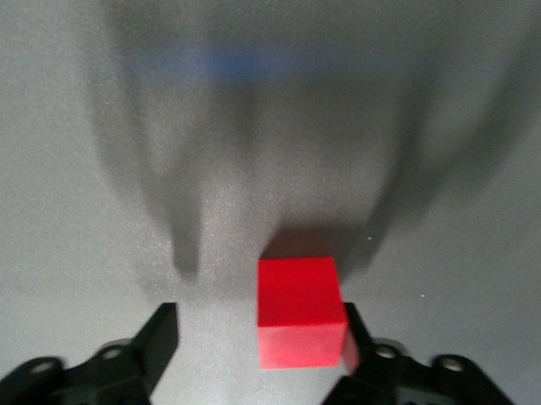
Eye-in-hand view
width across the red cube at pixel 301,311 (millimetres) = 34
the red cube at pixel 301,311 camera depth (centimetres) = 12.8
